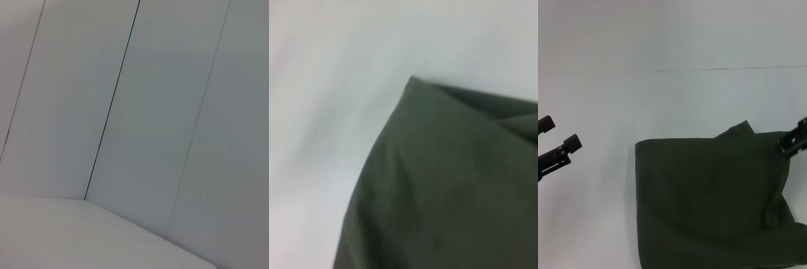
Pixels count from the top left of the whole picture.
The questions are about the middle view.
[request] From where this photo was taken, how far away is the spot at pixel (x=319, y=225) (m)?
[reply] The spot at pixel (x=319, y=225) sits about 0.439 meters away.
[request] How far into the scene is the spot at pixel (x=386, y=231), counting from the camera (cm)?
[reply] Somewhere near 35.6 centimeters.
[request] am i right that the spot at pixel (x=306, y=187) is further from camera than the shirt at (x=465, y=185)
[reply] Yep.
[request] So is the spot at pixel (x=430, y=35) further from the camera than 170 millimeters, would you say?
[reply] Yep.
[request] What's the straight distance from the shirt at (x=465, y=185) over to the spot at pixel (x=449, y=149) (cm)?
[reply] Best guess: 4.0 centimeters.
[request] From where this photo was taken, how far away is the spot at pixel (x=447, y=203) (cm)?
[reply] Its depth is about 33.4 centimeters.
